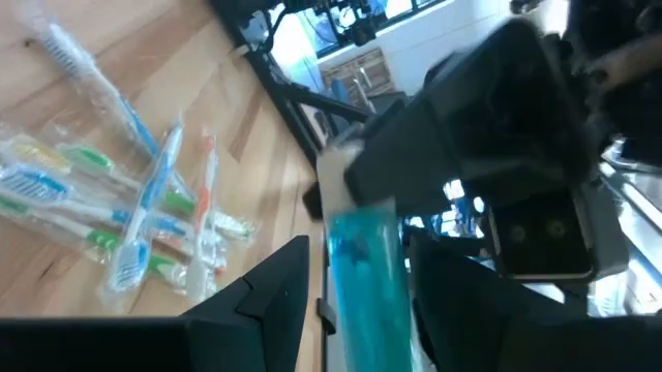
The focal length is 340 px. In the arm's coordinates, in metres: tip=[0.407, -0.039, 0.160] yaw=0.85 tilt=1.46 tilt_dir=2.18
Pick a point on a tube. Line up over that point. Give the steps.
Tube: at (364, 279)
Spot straight below the gripper: (11, 362)
Offset right in the image ≈ 0.001 m
Offset up in the image ≈ -0.013 m (measured parallel to the ground, though from here the point appears above the landing spot)
Image right, in the arm's axes = (cos(yaw), sin(yaw)) = (cos(0.85), sin(0.85)) = (0.660, 0.751)
Image up, in the arm's axes = (-sin(yaw), cos(yaw)) = (-0.751, 0.660)
Move = offset right × image right + offset up × image up = 0.001 × (0.660, 0.751) + (-0.013) × (-0.751, 0.660) = (0.010, -0.008) m
New position = tip + move = (0.407, -0.039) + (0.010, -0.008) = (0.417, -0.047) m
Distance to move = √(0.010² + (-0.008)²) = 0.013 m
Lined up to begin with (within 0.02 m)? 0.013 < 0.02, so yes
